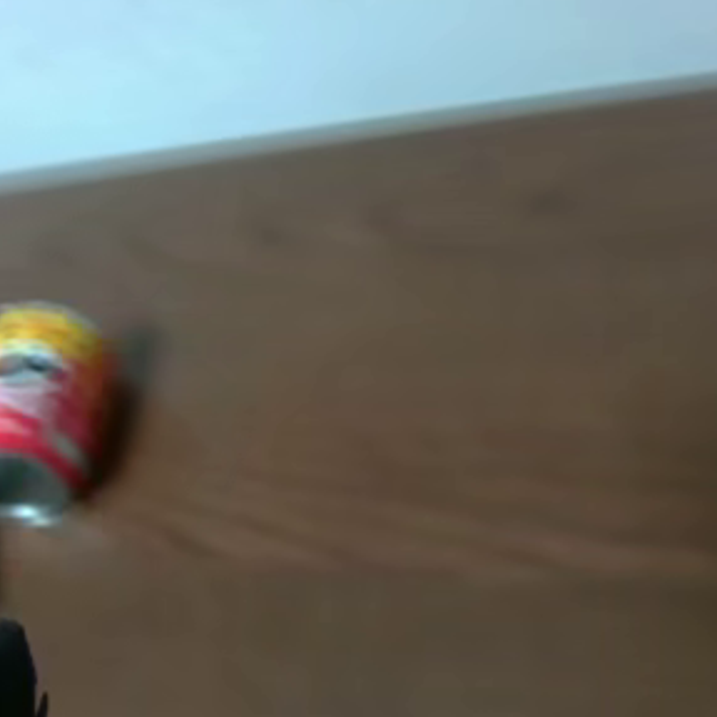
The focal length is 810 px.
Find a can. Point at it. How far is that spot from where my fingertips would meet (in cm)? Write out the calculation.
Where the fingertips would meet: at (411, 680), depth ~ 9.5 cm
Can: at (31, 409), depth ~ 42.0 cm
Ahead = object depth - fingertip depth = 42.0 - 9.5 = 32.5 cm
Right of the fingertips ~ -19.9 cm
Down from the fingertips ~ -2.2 cm
Distance = sqrt(ahead**2 + right**2 + down**2) = sqrt(32.5**2 + (-19.9)**2 + (-2.2)**2) = 38.2 cm
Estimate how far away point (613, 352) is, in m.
0.397
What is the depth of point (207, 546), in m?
0.399
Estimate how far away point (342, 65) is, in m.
0.586
